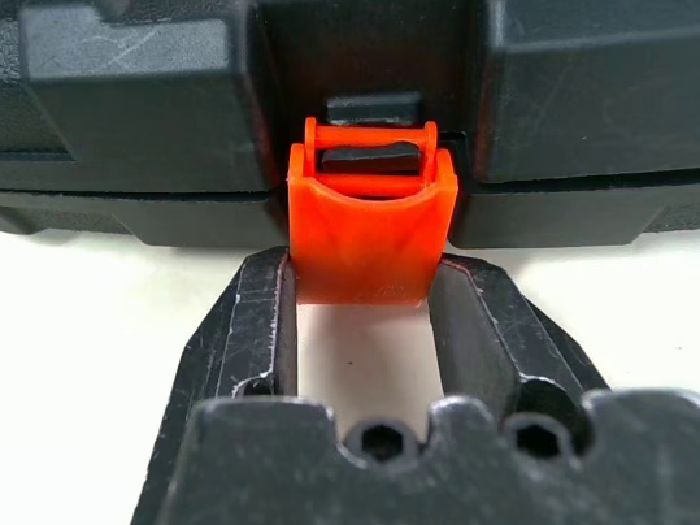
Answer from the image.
Q: For this image, determine the depth of point (586, 20). I need it in mm.
A: Measured from the camera, point (586, 20) is 67 millimetres away.
Q: For this image, determine the depth of point (122, 57). I need it in mm.
A: Measured from the camera, point (122, 57) is 74 millimetres away.
Q: For this image, determine the depth of point (648, 338). I need it in mm.
A: Measured from the camera, point (648, 338) is 110 millimetres away.
Q: For this image, determine the depth of point (547, 102). I need it in mm.
A: Measured from the camera, point (547, 102) is 74 millimetres away.
Q: For this image, determine the depth of point (421, 296). I need it in mm.
A: Measured from the camera, point (421, 296) is 105 millimetres away.
Q: For this image, determine the depth of point (570, 1). I need it in mm.
A: Measured from the camera, point (570, 1) is 68 millimetres away.
